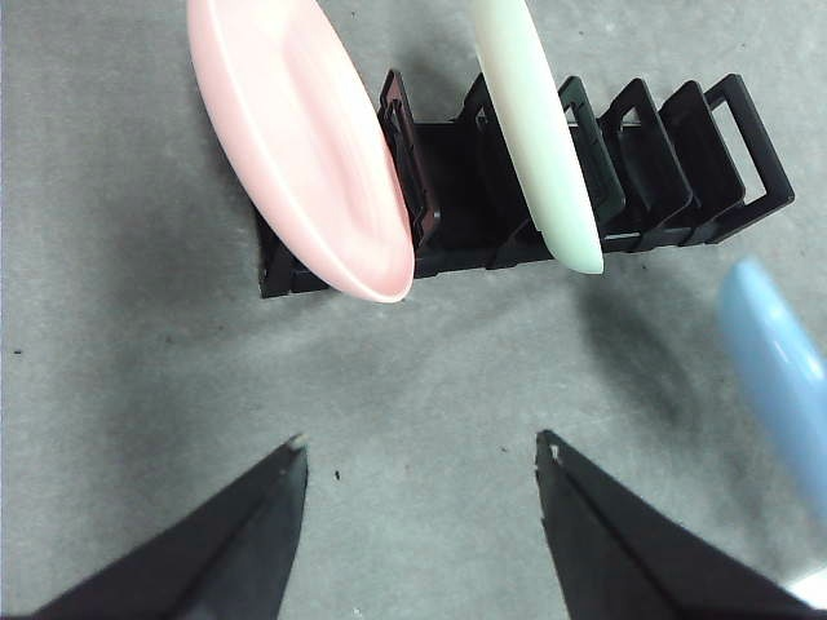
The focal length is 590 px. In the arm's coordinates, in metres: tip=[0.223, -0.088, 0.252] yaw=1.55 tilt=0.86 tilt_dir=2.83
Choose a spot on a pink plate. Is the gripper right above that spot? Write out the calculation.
Pink plate: pixel (286, 97)
Going straight down, the gripper lands at: (290, 543)
Offset right in the image ≈ -0.036 m
Offset up in the image ≈ 0.218 m
Image right, in the arm's axes = (cos(yaw), sin(yaw)) = (cos(1.55), sin(1.55)) = (0.021, 1.000)
Image up, in the arm's axes = (-sin(yaw), cos(yaw)) = (-1.000, 0.021)
Move = offset right × image right + offset up × image up = -0.036 × (0.021, 1.000) + 0.218 × (-1.000, 0.021) = (-0.219, -0.031) m
Target = tip + move = (0.223, -0.088) + (-0.219, -0.031) = (0.004, -0.119) m
Length of the move = √((-0.219)² + (-0.031)²) = 0.221 m
Lined up (within 0.02 m)? 0.221 ≥ 0.02, so no
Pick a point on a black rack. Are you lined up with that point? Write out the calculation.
Black rack: pixel (664, 184)
Going straight down, the gripper lands at: (290, 543)
Offset right in the image ≈ 0.249 m
Offset up in the image ≈ 0.255 m
Image right, in the arm's axes = (cos(yaw), sin(yaw)) = (cos(1.55), sin(1.55)) = (0.021, 1.000)
Image up, in the arm's axes = (-sin(yaw), cos(yaw)) = (-1.000, 0.021)
Move = offset right × image right + offset up × image up = 0.249 × (0.021, 1.000) + 0.255 × (-1.000, 0.021) = (-0.250, 0.254) m
Target = tip + move = (0.223, -0.088) + (-0.250, 0.254) = (-0.027, 0.166) m
Length of the move = √((-0.250)² + 0.254²) = 0.356 m
Lined up (within 0.02 m)? 0.356 ≥ 0.02, so no
